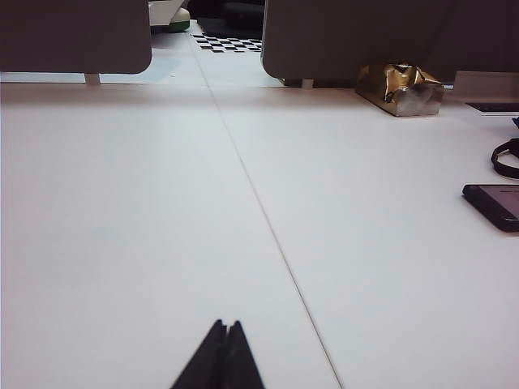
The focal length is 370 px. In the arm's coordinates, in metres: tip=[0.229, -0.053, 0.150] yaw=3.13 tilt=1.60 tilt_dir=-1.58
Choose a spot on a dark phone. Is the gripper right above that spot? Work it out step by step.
Dark phone: pixel (495, 205)
Going straight down, the gripper lands: below the picture
Error right in the picture ~ 0.266 m
Error up in the picture ~ 0.283 m
Picture right, in the arm's axes = (cos(yaw), sin(yaw)) = (cos(3.13), sin(3.13)) = (-1.000, 0.012)
Picture up, in the arm's axes = (-sin(yaw), cos(yaw)) = (-0.012, -1.000)
Move = error right * picture right + error up * picture up = 0.266 * (-1.000, 0.012) + 0.283 * (-0.012, -1.000) = (-0.269, -0.280) m
Goal = tip + move = (0.229, -0.053) + (-0.269, -0.280) = (-0.040, -0.333) m
Distance to move = sqrt((-0.269)**2 + (-0.280)**2) = 0.388 m
Lined up (within 0.02 m)? 0.388 >= 0.02, so no
